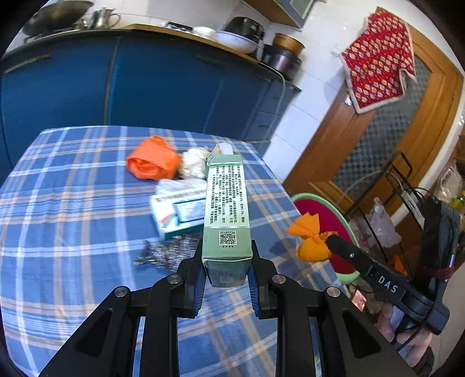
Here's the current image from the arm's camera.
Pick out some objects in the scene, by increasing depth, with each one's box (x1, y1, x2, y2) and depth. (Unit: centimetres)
orange crumpled bag: [286, 213, 338, 262], 17.9 cm
white crumpled tissue: [178, 148, 210, 179], 25.3 cm
black rice cooker: [262, 45, 301, 81], 85.9 cm

